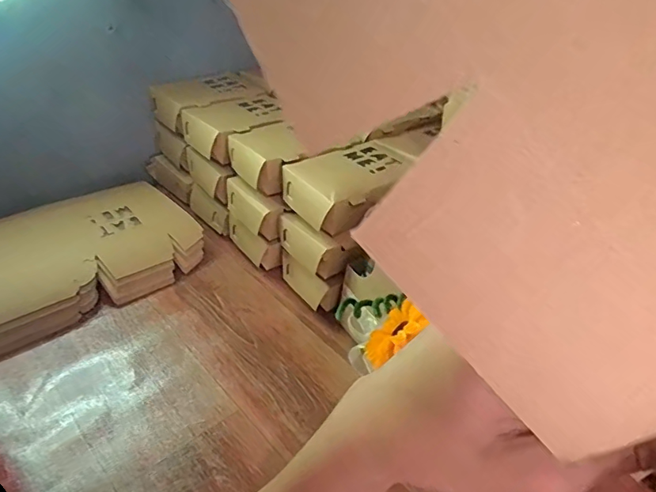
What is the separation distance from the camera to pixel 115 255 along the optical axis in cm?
58.0

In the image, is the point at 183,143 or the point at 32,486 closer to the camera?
the point at 32,486

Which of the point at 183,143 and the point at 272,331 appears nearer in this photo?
the point at 272,331

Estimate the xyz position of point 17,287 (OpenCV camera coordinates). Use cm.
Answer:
(-33.5, 4.5, 51.3)

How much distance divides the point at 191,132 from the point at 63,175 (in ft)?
0.65

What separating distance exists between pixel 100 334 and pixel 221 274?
164 millimetres

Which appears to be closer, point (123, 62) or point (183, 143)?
point (183, 143)

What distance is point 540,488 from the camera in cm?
15.4

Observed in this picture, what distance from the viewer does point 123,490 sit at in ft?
1.34

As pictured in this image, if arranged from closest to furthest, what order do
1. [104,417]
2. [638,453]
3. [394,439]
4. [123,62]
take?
1. [638,453]
2. [394,439]
3. [104,417]
4. [123,62]

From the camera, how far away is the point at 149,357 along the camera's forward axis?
0.53 metres

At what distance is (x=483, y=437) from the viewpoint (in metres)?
0.16

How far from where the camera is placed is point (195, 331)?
0.56 metres

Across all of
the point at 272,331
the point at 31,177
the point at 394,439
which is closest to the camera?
the point at 394,439

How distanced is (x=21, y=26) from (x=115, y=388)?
439mm

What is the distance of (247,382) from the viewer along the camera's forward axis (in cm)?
52.1

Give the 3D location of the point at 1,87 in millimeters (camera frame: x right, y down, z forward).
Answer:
(-446, -217, 651)

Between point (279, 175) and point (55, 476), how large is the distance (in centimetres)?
36.9

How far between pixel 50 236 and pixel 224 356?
255 mm

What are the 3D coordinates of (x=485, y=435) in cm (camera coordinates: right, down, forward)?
(4.8, 5.9, 15.6)

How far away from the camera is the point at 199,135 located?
677 mm

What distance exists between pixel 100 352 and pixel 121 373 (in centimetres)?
4.0

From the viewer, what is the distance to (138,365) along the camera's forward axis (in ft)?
1.69
